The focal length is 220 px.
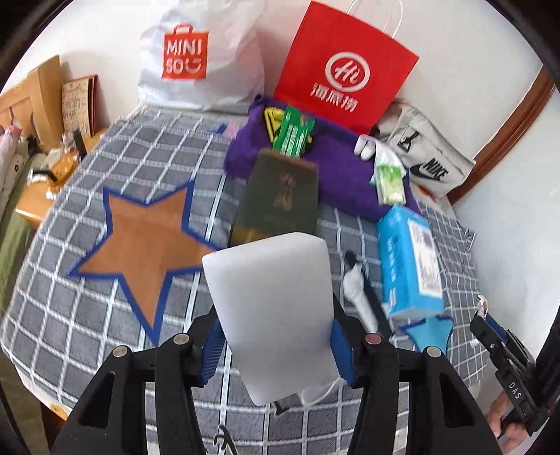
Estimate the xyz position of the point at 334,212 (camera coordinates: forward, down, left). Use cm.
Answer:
(31.2, -4.5, -8.7)

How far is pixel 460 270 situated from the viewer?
1.241 feet

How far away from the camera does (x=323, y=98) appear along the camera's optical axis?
35.3cm

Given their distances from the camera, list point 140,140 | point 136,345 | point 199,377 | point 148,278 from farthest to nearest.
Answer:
1. point 140,140
2. point 148,278
3. point 136,345
4. point 199,377

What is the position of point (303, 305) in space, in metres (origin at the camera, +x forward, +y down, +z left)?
(0.085, 0.025, -0.011)

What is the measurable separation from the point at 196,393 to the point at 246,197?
195 mm

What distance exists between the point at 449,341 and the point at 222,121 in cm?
58.0

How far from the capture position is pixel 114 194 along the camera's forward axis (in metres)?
0.212

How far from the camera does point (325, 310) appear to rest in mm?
90

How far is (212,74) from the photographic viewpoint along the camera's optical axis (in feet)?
0.828

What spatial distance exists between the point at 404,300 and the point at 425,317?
11.1cm

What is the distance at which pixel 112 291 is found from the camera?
0.169 metres

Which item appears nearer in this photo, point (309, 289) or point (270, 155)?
point (309, 289)

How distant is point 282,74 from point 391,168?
27.8 cm

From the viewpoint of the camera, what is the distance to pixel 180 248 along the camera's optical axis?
21.6 centimetres

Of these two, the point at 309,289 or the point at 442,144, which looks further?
the point at 442,144

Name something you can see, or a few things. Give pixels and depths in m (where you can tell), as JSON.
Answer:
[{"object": "white plastic bag", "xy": [196, 59]}, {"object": "red paper bag", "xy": [346, 77], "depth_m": 0.302}, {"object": "white sponge block", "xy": [269, 297], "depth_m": 0.080}, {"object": "grey checked bedspread", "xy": [87, 333]}, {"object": "dark box", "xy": [280, 196], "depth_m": 0.211}]

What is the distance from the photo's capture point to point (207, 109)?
326 mm
